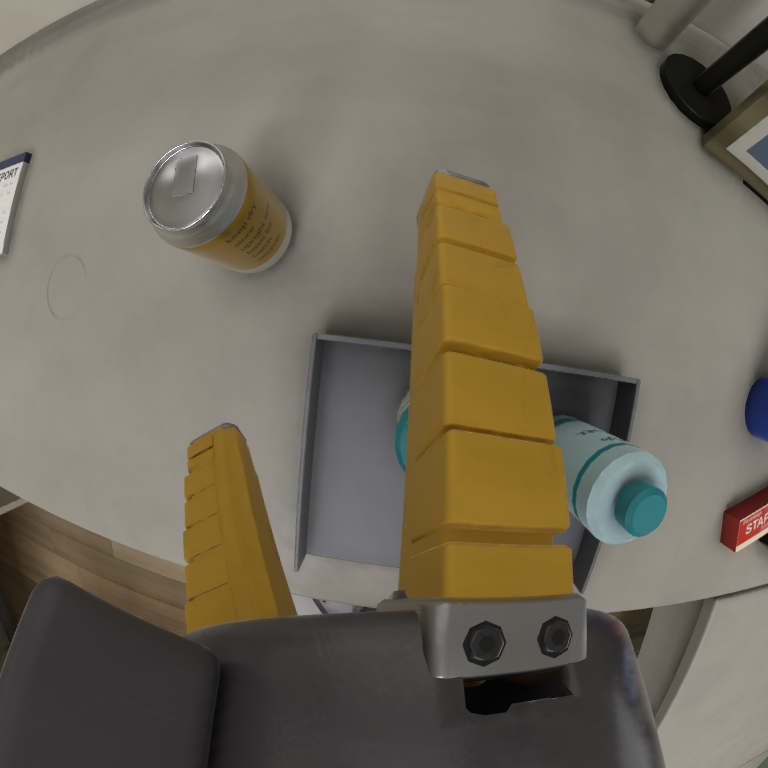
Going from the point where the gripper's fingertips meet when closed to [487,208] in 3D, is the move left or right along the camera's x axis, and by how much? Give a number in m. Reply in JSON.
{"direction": "right", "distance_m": 0.022}

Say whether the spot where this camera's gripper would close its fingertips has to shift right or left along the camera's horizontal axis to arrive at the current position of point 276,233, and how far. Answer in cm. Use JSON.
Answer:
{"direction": "left", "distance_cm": 7.6}

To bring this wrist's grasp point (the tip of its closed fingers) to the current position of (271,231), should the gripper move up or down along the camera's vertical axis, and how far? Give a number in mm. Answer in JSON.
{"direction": "up", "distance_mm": 106}

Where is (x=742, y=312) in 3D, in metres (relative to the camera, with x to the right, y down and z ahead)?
(0.366, -0.073, 0.276)

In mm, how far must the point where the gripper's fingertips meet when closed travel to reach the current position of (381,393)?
157

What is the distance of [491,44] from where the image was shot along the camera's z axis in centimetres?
26.3

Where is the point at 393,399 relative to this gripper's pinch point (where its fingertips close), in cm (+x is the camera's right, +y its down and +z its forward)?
(0.6, 0.8, 15.7)

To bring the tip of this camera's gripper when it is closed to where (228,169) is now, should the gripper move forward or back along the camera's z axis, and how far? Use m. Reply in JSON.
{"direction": "forward", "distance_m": 0.033}

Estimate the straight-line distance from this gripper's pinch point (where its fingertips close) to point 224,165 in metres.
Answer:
0.148

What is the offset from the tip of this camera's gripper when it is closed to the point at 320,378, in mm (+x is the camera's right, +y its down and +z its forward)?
(-50, -8, 155)

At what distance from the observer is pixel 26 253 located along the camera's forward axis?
305 mm

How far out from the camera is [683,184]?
26.7cm

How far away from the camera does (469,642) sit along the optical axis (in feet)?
0.104

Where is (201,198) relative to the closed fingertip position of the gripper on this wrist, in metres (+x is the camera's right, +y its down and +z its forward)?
(-0.098, -0.102, 0.034)

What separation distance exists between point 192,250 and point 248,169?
57 millimetres

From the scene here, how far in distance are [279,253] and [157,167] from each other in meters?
0.117

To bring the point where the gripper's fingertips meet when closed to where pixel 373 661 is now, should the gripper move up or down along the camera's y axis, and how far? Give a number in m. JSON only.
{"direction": "down", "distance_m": 0.023}

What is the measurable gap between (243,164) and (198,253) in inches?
2.35

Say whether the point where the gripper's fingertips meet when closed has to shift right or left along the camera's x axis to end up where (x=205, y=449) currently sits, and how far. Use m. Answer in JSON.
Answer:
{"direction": "left", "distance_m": 0.067}

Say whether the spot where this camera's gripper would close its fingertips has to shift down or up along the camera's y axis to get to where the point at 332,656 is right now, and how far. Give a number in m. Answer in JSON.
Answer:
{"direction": "down", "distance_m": 0.023}
